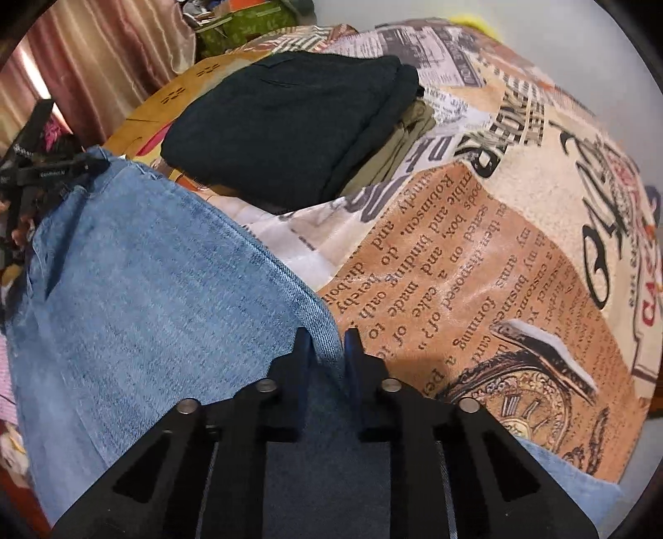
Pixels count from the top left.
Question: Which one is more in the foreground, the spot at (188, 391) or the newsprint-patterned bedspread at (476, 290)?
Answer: spot at (188, 391)

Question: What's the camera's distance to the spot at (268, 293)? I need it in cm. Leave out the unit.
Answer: 13.1

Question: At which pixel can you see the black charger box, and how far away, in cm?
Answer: No black charger box in view.

